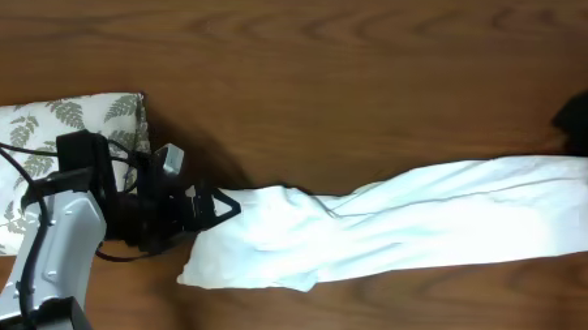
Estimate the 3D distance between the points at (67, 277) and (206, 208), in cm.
26.3
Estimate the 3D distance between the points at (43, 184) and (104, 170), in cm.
10.2
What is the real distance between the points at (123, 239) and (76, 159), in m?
0.113
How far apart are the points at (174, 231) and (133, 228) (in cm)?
5.0
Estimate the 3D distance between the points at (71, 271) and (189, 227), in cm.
23.8
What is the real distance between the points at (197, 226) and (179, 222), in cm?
2.3
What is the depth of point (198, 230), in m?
0.744
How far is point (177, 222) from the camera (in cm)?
73.9
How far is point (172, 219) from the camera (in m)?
0.747
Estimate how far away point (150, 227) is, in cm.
73.4
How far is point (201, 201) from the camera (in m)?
0.743
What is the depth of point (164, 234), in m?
0.755
